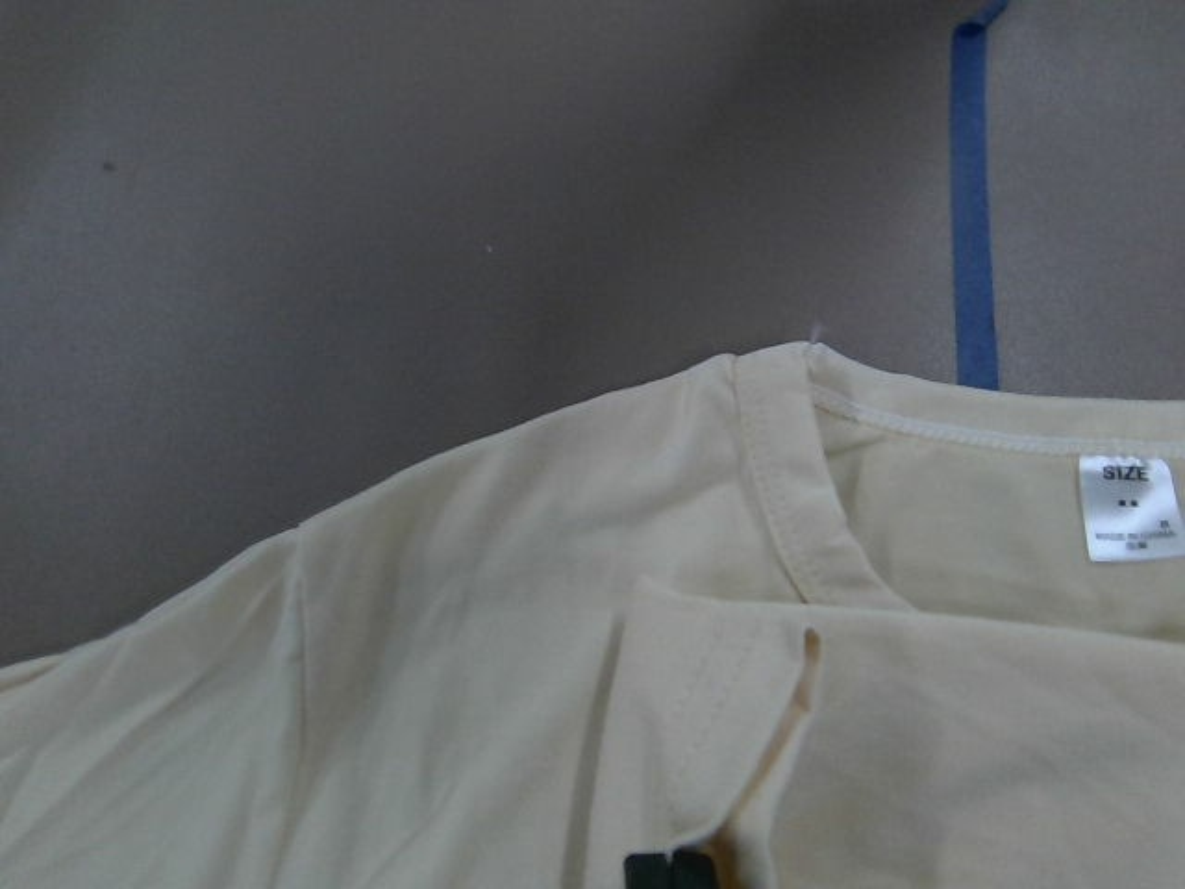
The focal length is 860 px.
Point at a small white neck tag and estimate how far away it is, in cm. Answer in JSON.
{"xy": [1130, 499], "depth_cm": 20.3}
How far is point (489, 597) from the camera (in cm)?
21.3
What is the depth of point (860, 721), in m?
0.186
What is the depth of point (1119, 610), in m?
0.194
